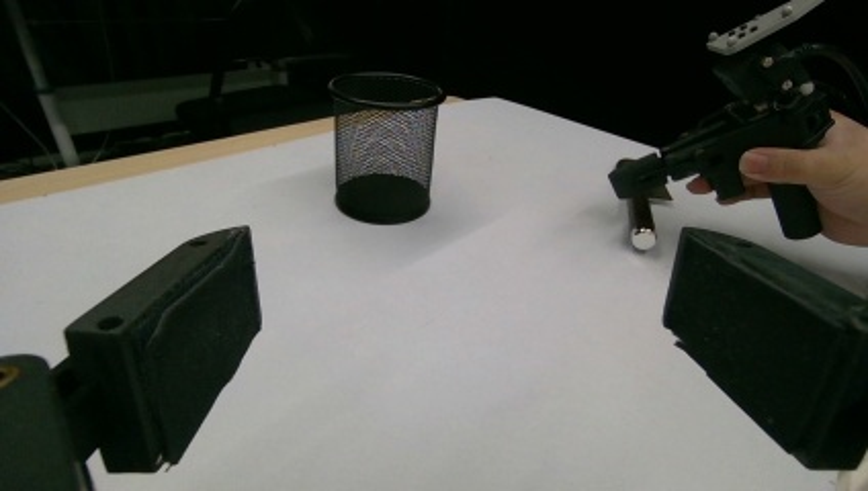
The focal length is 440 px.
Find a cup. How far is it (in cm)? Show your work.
Position in the image: (369, 185)
Endpoints: (385, 72), (385, 224)
Span in pixels = 224 − 72 = 152 px
Real span ≈ 12.9 cm
Depth = focal length × real span / span in pixels = 440 × 12.9 / 152 = 37.3 cm
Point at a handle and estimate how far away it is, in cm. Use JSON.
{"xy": [793, 199], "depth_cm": 31.7}
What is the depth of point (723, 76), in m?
0.314
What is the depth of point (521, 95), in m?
1.465
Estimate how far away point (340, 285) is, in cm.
29.1
